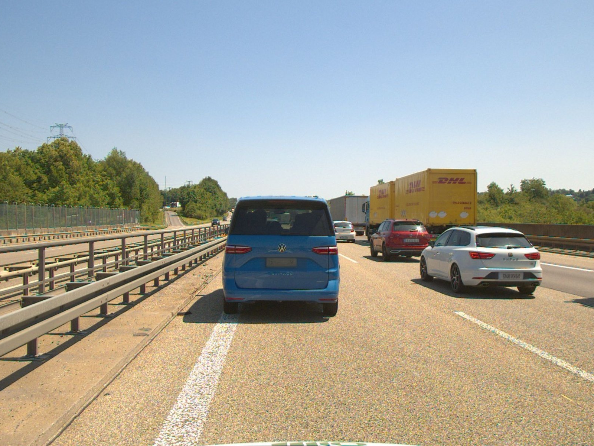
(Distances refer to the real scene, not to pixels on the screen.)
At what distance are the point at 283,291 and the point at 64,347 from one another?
134 inches

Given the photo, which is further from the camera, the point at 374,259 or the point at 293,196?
the point at 374,259

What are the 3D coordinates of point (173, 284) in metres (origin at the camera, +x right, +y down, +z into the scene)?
(-2.73, 1.30, 13.24)

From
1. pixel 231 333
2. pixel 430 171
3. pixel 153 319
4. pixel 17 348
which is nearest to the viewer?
pixel 17 348

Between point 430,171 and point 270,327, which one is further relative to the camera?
point 430,171

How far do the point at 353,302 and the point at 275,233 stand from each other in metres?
2.88

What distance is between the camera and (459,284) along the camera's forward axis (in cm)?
1326

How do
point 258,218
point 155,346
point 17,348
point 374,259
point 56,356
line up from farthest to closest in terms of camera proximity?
point 374,259, point 258,218, point 155,346, point 56,356, point 17,348

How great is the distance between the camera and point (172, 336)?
7.95m

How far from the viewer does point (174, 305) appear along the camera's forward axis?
10.1 metres

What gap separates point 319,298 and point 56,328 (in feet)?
14.2

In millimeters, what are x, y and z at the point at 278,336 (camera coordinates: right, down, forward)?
(-237, 1432, 7923)

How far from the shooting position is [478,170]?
30171 millimetres

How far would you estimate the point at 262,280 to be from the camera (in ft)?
30.0

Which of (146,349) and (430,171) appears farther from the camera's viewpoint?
(430,171)

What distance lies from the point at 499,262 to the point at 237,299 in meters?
6.11

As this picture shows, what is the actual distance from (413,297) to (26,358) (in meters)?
7.89

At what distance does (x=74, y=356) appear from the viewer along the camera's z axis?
623 centimetres

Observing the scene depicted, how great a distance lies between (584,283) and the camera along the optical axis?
15455 mm

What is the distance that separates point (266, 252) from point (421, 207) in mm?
23151

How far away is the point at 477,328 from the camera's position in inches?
345

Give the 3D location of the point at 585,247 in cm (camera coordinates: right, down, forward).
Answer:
(1535, 126, 3217)

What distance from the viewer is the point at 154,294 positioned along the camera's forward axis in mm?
11406
